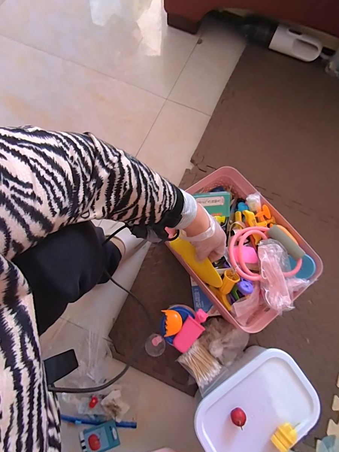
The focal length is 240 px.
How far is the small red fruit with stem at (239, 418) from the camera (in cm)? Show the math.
Endpoints: (238, 407), (238, 427)
True size ≈ 4.1 cm
Size in pixels = 427 − 407 = 20 px
Distance = focal length × true size / size in pixels = 240 × 4.1 / 20 = 49.2 cm
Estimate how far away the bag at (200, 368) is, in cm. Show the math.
Endpoints: (184, 353), (211, 383)
True size ≈ 9.3 cm
Size in pixels = √((211 − 184)² + (383 − 353)²) = 40 px
Distance = focal length × true size / size in pixels = 240 × 9.3 / 40 = 55.8 cm
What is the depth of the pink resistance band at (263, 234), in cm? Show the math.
Endpoints: (228, 258), (301, 258)
True size ≈ 17.5 cm
Size in pixels = 301 − 228 = 73 px
Distance = focal length × true size / size in pixels = 240 × 17.5 / 73 = 57.5 cm
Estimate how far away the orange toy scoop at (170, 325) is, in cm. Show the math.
Endpoints: (171, 309), (171, 336)
True size ≈ 5.9 cm
Size in pixels = 336 − 309 = 27 px
Distance = focal length × true size / size in pixels = 240 × 5.9 / 27 = 52.4 cm
